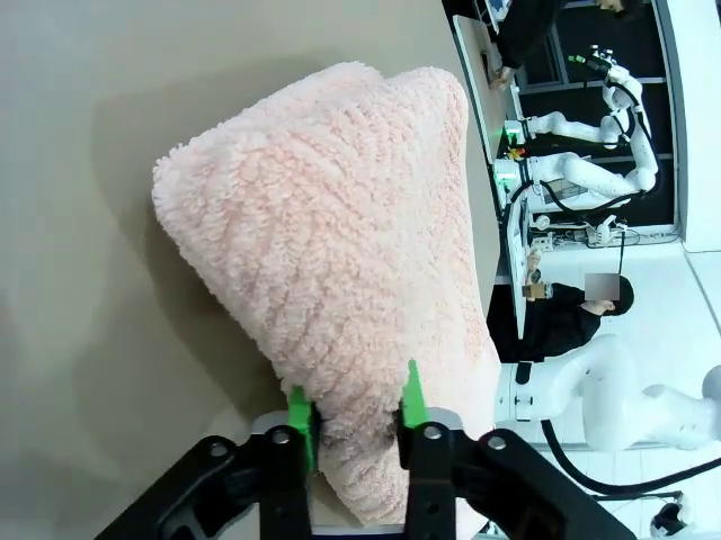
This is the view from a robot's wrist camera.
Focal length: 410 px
The camera depth at the surface at column 635, row 261 is 3.67 m.
When the surface at column 550, row 237 and the towel at column 338, row 271 are compared by camera distance, the farther is the surface at column 550, row 237.
The distance between the lens and the surface at column 428, row 473 is 0.09 m.
The surface at column 521, row 79 is at a depth of 3.62 m.
The distance between the lens and the surface at column 260, row 297 is 0.11 m.
Of the surface at column 658, row 320 and the surface at column 443, row 89, the more distant from the viewpoint is the surface at column 658, row 320.
